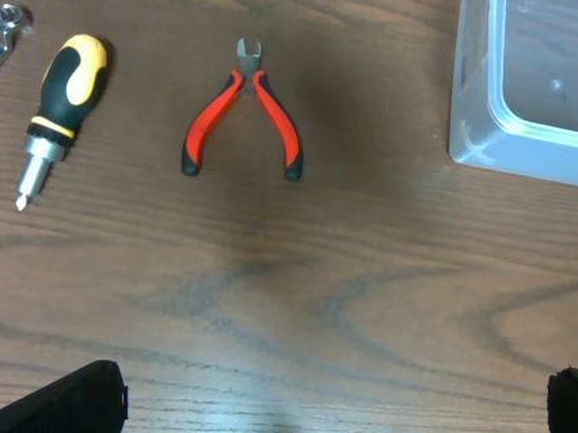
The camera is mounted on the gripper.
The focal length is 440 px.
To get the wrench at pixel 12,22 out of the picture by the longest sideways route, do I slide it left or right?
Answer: right
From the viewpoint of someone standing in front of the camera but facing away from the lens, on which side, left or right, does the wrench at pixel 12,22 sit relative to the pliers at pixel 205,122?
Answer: left
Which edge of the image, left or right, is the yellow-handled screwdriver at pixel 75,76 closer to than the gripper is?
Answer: left
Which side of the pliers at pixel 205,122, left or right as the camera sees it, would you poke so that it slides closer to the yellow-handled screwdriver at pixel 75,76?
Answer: right
